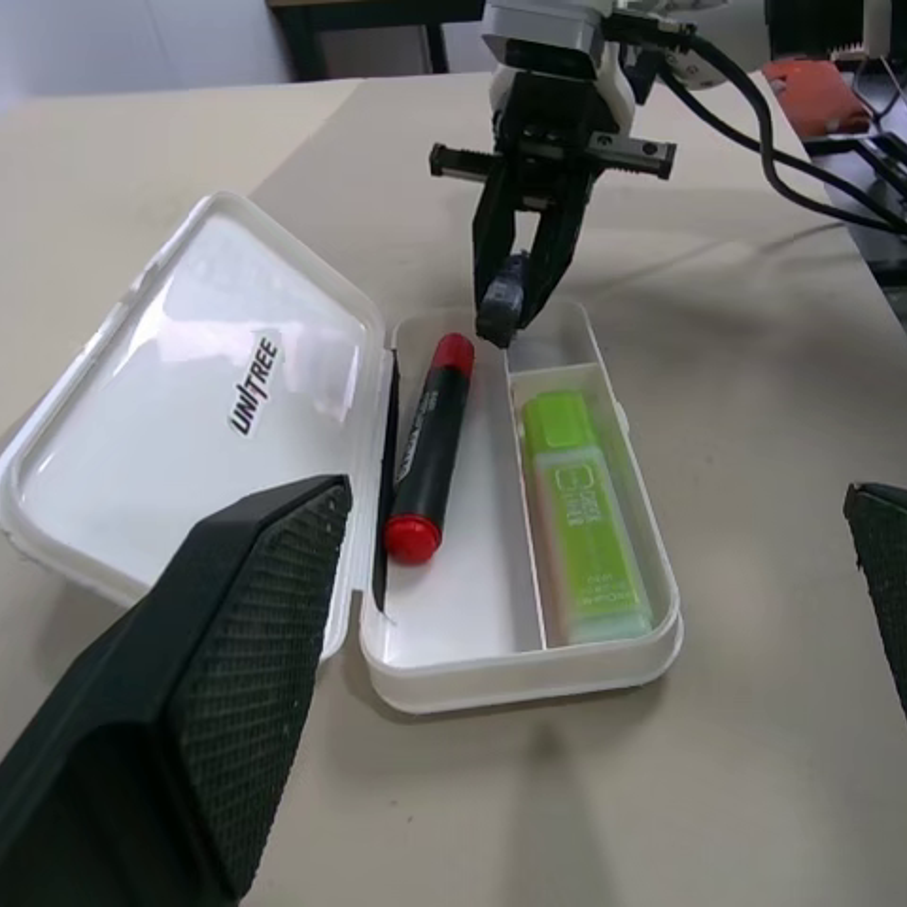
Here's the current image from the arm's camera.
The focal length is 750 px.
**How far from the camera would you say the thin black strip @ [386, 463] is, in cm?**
Around 26.3 centimeters.

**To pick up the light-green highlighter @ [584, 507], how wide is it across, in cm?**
Around 2.8 centimeters.

